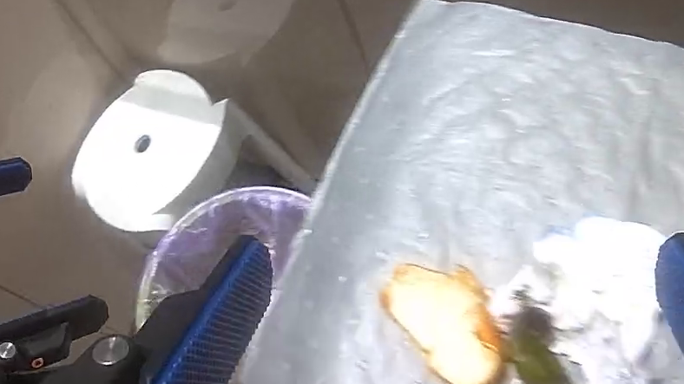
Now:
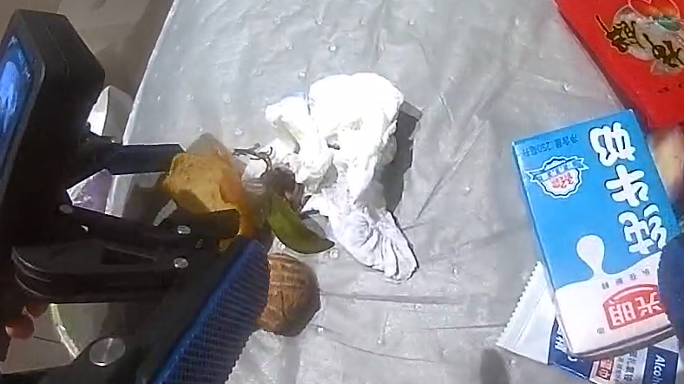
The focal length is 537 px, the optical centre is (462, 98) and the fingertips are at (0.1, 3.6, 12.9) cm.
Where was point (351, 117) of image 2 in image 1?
[615, 266]
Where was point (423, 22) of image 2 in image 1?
[679, 169]
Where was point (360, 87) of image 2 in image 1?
[631, 238]
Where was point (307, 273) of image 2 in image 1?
out of view
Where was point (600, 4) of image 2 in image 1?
out of view
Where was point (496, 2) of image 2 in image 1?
out of view
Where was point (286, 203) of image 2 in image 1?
[539, 345]
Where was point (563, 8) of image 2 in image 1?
out of view
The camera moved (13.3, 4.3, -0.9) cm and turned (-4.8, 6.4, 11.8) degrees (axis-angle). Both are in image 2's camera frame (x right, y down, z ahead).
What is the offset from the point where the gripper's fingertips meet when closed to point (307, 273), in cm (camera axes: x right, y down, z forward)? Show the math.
Match in image 1: out of view, so can't triangulate
Depth ≈ 26.8 cm
Right of the camera ≈ -8.2 cm
Down from the camera ≈ 9.4 cm
Offset = (right, down, depth) - fingertips = (-8.2, 9.4, 26.8) - (0.1, 3.6, 12.9) = (-8.3, 5.8, 13.9) cm
Is that point where the fingertips would close? no
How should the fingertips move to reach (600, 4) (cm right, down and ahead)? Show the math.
Match in image 1: out of view, so can't triangulate
Depth ≈ 32.7 cm
Right of the camera ≈ 8.7 cm
Down from the camera ≈ -5.9 cm
Offset = (right, down, depth) - fingertips = (8.7, -5.9, 32.7) - (0.1, 3.6, 12.9) = (8.6, -9.5, 19.8) cm
Is that point where the fingertips would close? no
